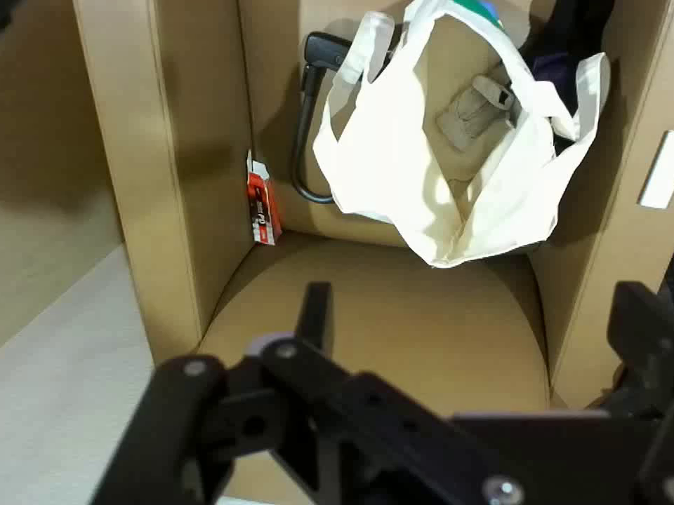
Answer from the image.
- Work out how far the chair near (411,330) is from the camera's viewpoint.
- Around 813 mm.
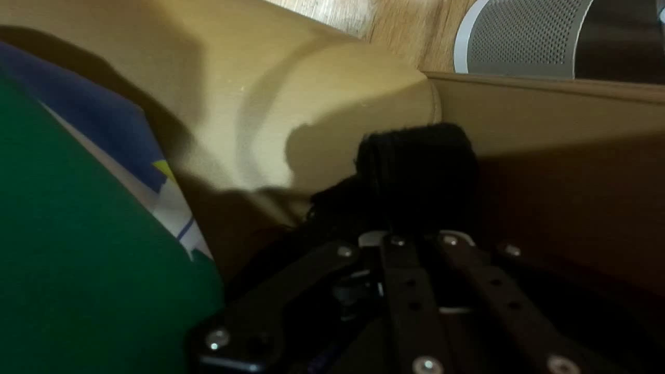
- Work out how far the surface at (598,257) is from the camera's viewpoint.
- Around 128 mm.
